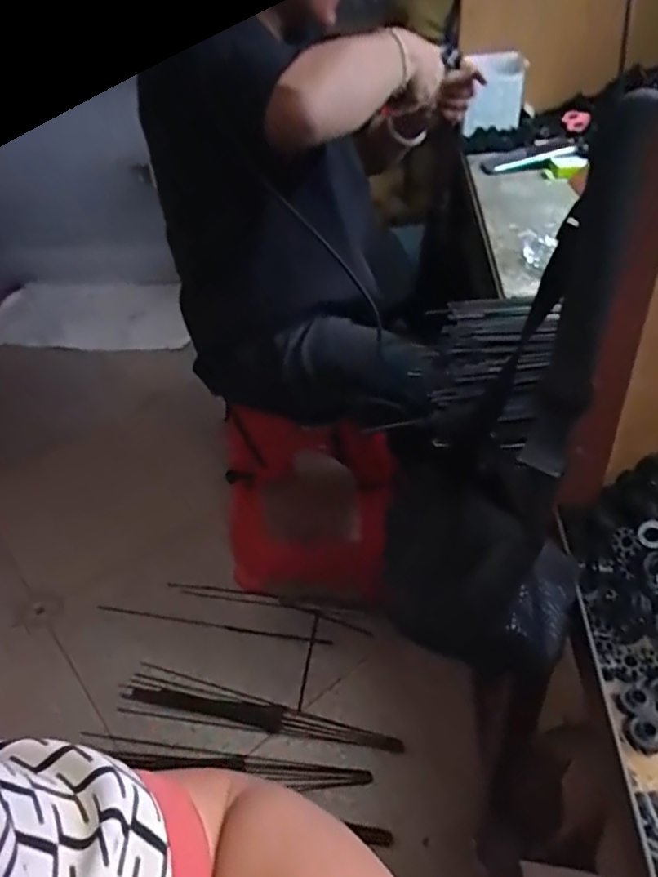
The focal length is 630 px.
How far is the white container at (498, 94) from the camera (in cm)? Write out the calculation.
Edge pixels: (498, 52), (498, 130)
Physical size ≈ 16.3 cm
Apparent size = 130 − 52 = 78 px
Distance from the camera = focal length × physical size ÷ apparent size = 630 × 16.3 ÷ 78 = 131.7 cm
